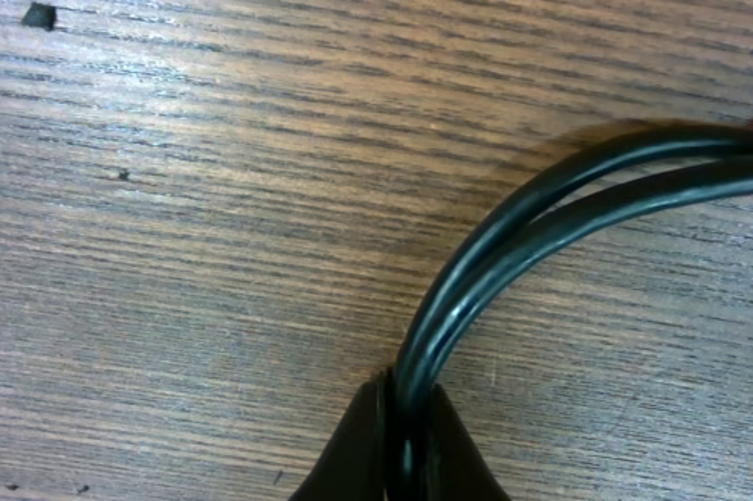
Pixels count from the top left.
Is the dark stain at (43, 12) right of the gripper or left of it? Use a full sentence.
For alignment with the dark stain at (43, 12), the direction of travel is left.

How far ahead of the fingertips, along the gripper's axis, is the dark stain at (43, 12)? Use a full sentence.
The forward distance from the fingertips along the gripper's pointing direction to the dark stain at (43, 12) is 1.6 cm.

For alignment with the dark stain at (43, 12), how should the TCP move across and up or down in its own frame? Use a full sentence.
The sideways and vertical offset from the gripper's axis to the dark stain at (43, 12) is 5.9 cm left and 6.9 cm up.

